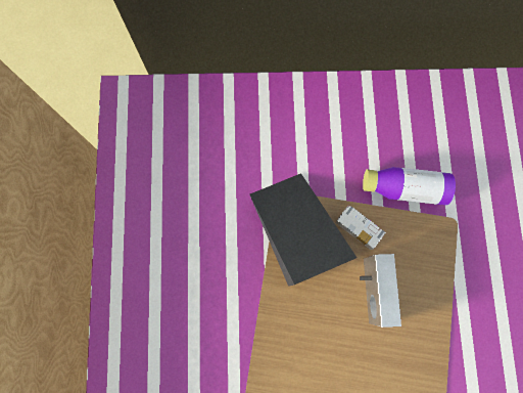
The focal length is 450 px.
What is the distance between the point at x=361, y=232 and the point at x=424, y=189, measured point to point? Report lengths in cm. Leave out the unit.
10
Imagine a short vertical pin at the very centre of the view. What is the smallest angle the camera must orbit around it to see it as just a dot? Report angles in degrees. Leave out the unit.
12
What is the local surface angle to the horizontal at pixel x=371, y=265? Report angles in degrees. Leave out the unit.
89
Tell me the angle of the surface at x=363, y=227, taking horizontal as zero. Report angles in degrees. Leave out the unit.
0
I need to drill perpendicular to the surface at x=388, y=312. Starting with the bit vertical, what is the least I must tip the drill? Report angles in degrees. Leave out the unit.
0
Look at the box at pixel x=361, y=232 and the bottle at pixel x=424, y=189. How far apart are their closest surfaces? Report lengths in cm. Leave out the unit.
3
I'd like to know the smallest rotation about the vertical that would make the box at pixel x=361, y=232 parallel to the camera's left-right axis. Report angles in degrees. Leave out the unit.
38
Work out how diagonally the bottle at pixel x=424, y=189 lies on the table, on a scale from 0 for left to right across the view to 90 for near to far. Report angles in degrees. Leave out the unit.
6
